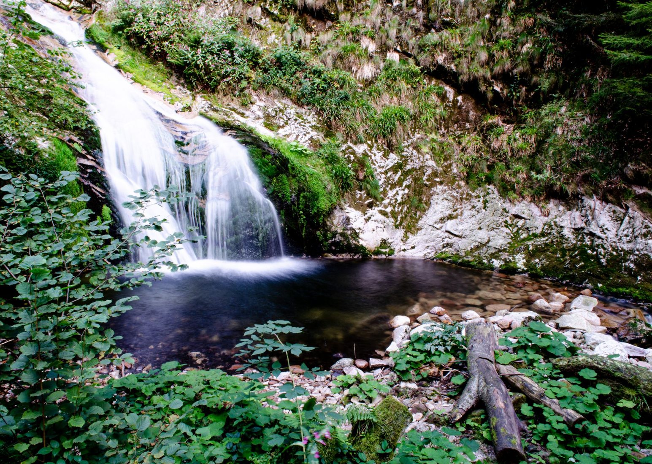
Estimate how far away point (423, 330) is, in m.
3.43
